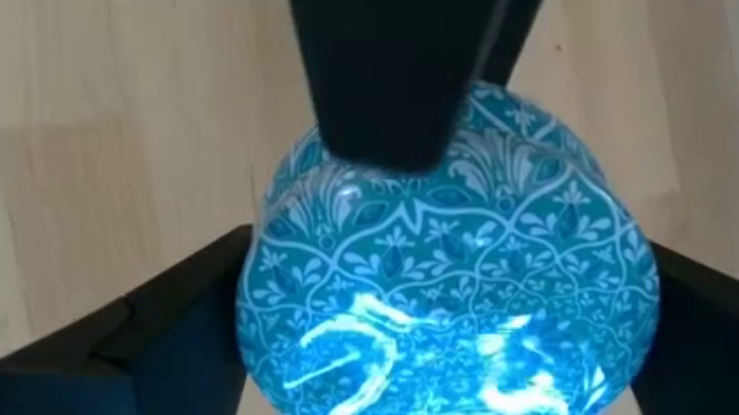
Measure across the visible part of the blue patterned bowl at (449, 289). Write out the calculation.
True size ~ 5.6 cm
Edges: (239, 344), (639, 231)
Size in pixels = sqrt((639 - 239)**2 + (344 - 231)**2) = 416 px
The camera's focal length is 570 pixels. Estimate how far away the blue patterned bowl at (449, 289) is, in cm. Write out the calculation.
Distance from the camera = focal length * true size / size in pixels = 570 * 5.6 / 416 = 7.7 cm
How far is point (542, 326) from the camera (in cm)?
7.3
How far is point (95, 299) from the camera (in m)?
0.20
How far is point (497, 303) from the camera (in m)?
0.07
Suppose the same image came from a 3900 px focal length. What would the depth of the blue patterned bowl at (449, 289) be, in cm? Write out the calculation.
Distance from the camera = focal length * true size / size in pixels = 3900 * 5.6 / 416 = 52.5 cm
